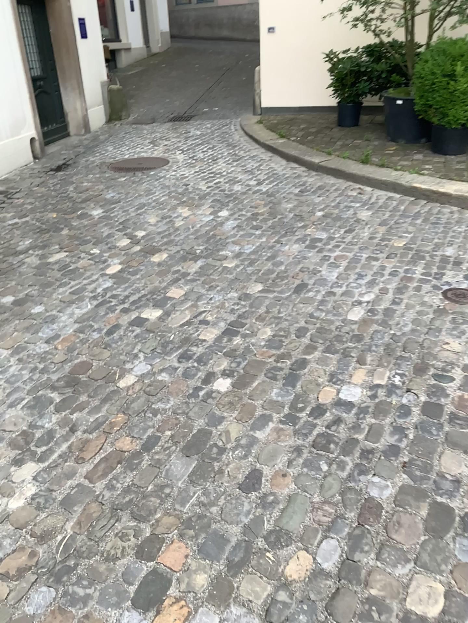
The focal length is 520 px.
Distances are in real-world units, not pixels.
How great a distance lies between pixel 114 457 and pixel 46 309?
4.61 feet

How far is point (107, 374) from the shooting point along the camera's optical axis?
2.45 metres

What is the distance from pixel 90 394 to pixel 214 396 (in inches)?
22.0

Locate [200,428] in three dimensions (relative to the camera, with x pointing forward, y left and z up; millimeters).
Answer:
(2098, 133, -499)

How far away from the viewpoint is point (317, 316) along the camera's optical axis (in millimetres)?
2809

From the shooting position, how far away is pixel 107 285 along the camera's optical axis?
3.30 meters

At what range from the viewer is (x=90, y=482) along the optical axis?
1.87 m

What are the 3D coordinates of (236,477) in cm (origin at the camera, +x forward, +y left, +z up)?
(186, -1, -62)

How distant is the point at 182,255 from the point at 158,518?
2210mm

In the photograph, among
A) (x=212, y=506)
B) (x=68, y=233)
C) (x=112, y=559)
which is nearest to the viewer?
(x=112, y=559)

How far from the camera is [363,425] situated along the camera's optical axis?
6.74ft

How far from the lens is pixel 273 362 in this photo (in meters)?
2.47

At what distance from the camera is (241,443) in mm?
2012

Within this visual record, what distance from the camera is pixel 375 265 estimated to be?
3.35 m

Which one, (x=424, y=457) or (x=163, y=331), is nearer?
(x=424, y=457)

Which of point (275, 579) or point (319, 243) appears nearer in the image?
point (275, 579)

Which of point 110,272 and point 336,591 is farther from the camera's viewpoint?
point 110,272

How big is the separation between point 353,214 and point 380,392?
7.47 ft

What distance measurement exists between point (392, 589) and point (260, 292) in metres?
1.88

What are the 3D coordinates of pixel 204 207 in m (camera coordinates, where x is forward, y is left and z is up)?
(4.48, 0.24, 0.84)

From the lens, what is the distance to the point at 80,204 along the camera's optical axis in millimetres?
4875

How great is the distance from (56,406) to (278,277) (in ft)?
5.19

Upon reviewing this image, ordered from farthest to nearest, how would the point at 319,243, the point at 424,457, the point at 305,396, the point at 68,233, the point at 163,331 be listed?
the point at 68,233 > the point at 319,243 > the point at 163,331 > the point at 305,396 > the point at 424,457
